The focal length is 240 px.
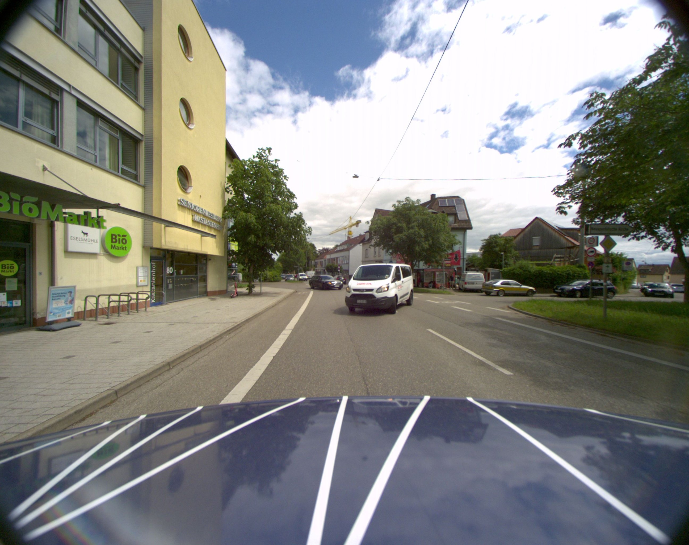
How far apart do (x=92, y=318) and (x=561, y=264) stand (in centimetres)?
3401

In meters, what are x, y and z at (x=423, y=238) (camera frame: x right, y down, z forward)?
(7.17, -3.36, 22.31)

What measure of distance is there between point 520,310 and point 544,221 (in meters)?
26.1

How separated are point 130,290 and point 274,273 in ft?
98.1

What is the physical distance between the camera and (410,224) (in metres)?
24.6

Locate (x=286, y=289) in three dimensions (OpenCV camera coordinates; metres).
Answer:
(-6.41, 1.51, 26.31)

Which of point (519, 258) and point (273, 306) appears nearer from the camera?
point (273, 306)

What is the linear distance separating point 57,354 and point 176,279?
320 inches

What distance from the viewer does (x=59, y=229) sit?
7.16 metres

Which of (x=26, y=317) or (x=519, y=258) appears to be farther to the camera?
(x=519, y=258)

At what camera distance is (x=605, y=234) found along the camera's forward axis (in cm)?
761

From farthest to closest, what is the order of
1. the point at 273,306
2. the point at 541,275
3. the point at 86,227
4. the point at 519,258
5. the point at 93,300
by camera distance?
the point at 519,258
the point at 541,275
the point at 273,306
the point at 93,300
the point at 86,227

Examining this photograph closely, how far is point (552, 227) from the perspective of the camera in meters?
28.9

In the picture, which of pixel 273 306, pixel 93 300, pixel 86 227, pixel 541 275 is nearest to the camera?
pixel 86 227

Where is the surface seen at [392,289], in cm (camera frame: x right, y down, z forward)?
(183, 57, 949)

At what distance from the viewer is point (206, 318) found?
9.22 metres

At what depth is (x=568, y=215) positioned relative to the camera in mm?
8764

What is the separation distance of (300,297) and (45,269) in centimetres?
1206

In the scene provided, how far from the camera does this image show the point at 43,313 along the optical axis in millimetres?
6826

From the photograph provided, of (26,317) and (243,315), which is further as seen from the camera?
(243,315)

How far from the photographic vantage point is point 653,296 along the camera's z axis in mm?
23079

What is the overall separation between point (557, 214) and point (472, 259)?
3618 cm

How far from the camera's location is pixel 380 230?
78.0 feet
